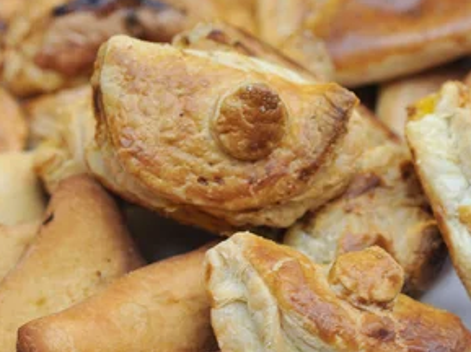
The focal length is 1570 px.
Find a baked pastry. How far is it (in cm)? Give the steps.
Position in the image: (219, 134)
Edges: (95, 108), (356, 163)
Span in the image = √((356 − 95)² + (163 − 108)²) = 267 px
Real span ≈ 11.5 cm
Distance from the camera = focal length × real span ÷ span in the image = 1570 × 11.5 ÷ 267 = 67.6 cm
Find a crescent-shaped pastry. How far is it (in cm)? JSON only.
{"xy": [339, 338], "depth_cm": 63.1}
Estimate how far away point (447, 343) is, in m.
0.667
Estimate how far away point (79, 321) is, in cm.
65.7
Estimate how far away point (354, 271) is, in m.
0.649
